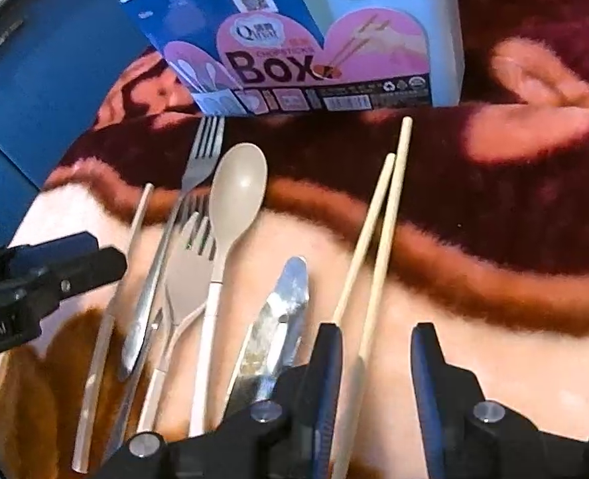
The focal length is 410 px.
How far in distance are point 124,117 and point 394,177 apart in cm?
32.2

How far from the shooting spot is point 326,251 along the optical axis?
17.5 cm

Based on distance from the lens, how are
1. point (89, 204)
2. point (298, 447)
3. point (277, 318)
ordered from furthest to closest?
point (89, 204), point (277, 318), point (298, 447)

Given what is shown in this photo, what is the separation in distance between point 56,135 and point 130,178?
50.9 centimetres

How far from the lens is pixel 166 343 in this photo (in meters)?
0.177

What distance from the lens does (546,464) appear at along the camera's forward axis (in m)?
0.054

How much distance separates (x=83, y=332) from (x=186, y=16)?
0.186 meters

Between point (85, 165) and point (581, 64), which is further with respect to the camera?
point (85, 165)

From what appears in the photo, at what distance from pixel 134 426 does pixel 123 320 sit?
0.060m

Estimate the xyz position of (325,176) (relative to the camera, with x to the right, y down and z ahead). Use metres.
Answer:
(0.015, -0.031, 0.200)

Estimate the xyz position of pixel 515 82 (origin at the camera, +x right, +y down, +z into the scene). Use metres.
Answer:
(0.131, -0.097, 0.208)

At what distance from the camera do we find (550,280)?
0.419ft

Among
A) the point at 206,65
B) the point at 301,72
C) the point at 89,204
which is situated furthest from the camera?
the point at 89,204

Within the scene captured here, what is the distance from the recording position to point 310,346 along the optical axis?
0.154 meters

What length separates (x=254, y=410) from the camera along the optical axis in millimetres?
83

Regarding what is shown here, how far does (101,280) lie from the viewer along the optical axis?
7.58 inches

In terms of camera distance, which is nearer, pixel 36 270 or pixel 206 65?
pixel 36 270

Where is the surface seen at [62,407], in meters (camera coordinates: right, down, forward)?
(-0.139, 0.095, 0.194)

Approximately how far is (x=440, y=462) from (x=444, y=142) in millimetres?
154

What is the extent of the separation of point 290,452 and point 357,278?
0.097 metres

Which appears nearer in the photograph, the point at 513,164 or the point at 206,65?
the point at 513,164

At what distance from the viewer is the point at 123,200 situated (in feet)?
0.864

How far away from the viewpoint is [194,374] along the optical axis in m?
0.168
